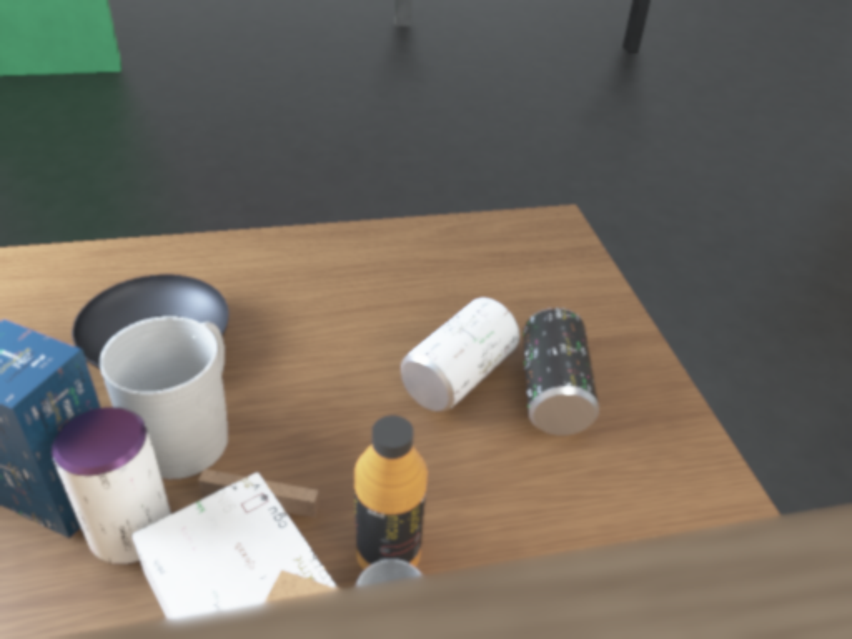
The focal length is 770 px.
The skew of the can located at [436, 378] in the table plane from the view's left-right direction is 52 degrees.
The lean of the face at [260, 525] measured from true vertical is 90 degrees.
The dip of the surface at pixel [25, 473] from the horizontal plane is 90 degrees.
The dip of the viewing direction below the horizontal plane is 41 degrees.
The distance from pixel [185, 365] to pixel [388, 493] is 27 centimetres.
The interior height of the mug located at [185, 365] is 11 centimetres.
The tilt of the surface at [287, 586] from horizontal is 0 degrees.
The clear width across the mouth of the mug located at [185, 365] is 9 centimetres.
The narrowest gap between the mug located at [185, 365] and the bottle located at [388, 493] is 15 centimetres.
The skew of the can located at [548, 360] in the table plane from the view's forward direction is 0 degrees.
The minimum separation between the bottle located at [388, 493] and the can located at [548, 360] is 16 centimetres.
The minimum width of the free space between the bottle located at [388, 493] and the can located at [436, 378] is 12 centimetres.
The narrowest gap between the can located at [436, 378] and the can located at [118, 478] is 24 centimetres.
